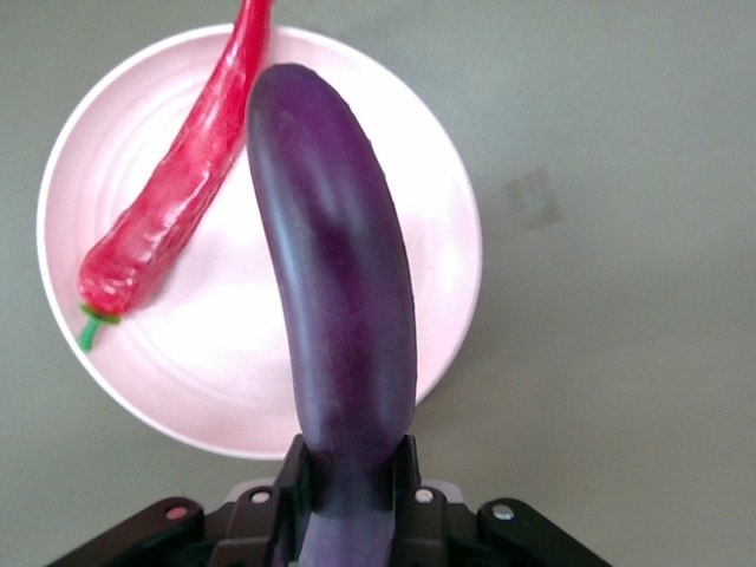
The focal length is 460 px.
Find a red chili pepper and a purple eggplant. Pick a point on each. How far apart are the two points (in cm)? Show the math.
Red chili pepper: at (130, 262), depth: about 20.3 cm
Purple eggplant: at (321, 189), depth: about 10.4 cm
Gap in the image plane: about 9.9 cm
Depth gap = 20.3 - 10.4 = 9.9 cm
Distance = sqrt(gap in the image plane^2 + depth gap^2) = sqrt(9.9^2 + 9.9^2) = 14.0 cm
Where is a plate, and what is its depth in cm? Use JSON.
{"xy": [195, 363], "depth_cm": 23.8}
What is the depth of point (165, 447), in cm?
25.4
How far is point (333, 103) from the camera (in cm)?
11.1
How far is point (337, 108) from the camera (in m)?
0.111
